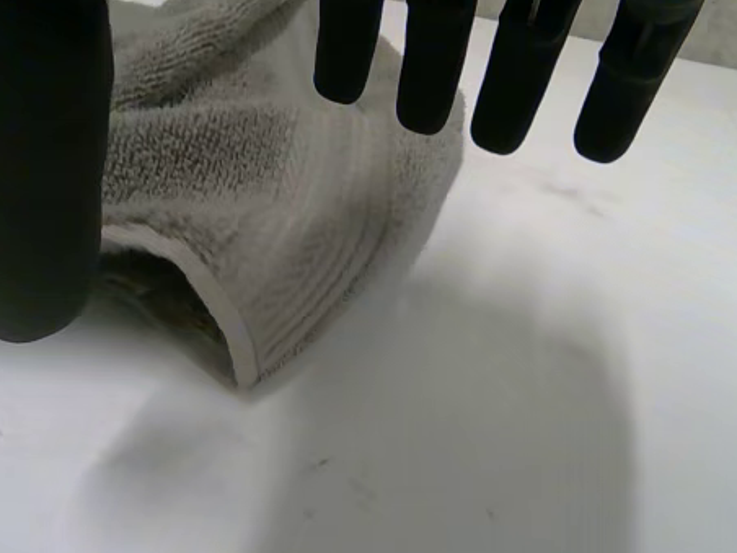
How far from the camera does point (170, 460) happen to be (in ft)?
0.471

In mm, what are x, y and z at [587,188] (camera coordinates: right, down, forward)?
(102, -41, 305)

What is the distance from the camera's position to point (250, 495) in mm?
140

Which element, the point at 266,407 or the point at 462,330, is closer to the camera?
the point at 266,407

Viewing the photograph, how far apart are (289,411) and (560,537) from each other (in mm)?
69

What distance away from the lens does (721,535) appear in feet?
0.498

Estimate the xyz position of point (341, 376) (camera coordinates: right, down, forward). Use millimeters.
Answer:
(-7, 27, 176)

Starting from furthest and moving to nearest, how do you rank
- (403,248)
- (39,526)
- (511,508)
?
(403,248) > (511,508) > (39,526)

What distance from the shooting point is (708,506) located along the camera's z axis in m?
0.159

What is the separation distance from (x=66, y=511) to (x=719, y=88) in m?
0.558

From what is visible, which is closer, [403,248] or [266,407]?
[266,407]

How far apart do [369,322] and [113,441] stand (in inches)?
3.24

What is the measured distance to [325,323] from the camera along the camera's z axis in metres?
0.194

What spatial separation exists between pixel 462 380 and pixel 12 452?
0.115 m

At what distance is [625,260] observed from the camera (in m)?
0.255

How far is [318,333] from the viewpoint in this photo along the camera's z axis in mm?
190

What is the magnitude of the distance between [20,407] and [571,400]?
144mm

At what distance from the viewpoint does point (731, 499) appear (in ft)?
0.529

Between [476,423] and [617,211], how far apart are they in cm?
16.0

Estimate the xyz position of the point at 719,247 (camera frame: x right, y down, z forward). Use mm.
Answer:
(148, -12, 278)

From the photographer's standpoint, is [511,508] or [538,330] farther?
[538,330]

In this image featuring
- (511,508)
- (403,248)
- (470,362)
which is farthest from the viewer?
(403,248)

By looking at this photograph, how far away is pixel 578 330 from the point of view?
21.1 centimetres
